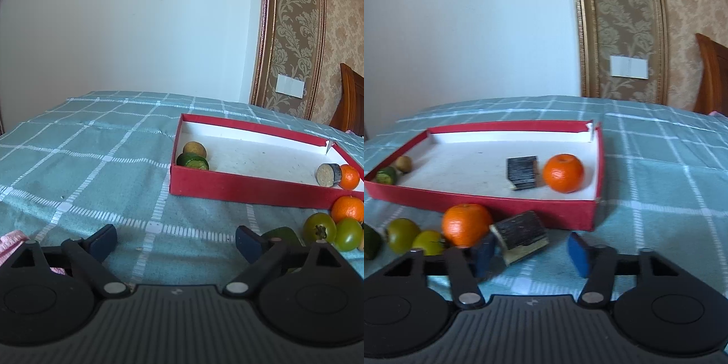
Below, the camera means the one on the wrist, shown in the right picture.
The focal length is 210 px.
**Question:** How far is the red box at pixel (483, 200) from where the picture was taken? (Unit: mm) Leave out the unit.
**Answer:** 171

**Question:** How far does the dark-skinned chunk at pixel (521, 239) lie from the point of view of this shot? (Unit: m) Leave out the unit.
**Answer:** 0.142

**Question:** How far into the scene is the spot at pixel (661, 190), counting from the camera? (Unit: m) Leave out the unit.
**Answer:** 0.220

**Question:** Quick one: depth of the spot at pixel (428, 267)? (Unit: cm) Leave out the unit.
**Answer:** 7.4

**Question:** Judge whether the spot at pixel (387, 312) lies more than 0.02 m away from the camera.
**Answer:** yes

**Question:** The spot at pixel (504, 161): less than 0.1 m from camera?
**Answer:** no

